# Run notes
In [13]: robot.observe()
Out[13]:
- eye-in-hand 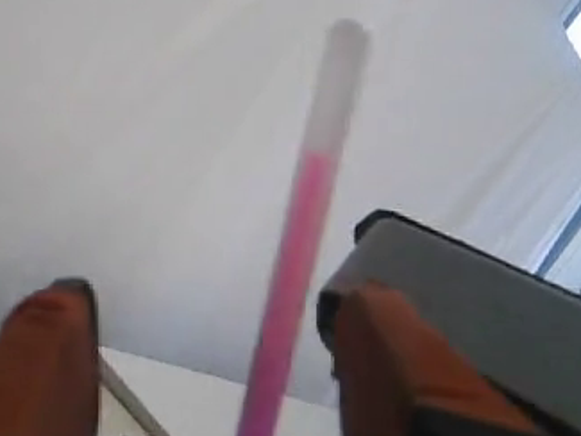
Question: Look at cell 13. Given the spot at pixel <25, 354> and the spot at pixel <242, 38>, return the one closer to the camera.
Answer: The nearer one is the spot at pixel <25, 354>.

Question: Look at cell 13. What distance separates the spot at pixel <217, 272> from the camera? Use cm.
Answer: Approximately 106.3 centimetres.

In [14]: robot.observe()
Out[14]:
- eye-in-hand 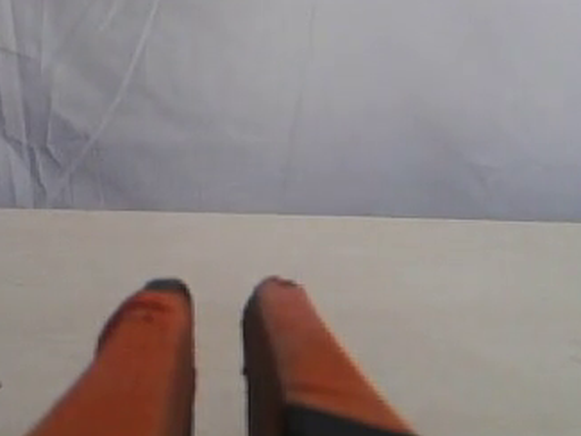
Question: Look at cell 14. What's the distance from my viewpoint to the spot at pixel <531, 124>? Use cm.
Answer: About 72.4 centimetres.

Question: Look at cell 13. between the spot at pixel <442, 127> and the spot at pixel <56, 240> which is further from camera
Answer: Looks like the spot at pixel <442, 127>.

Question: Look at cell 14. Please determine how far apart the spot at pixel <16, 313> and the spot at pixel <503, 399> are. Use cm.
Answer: I'd say 25.1 centimetres.

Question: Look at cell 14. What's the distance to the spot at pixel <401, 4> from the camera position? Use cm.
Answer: 64.2 centimetres or so.

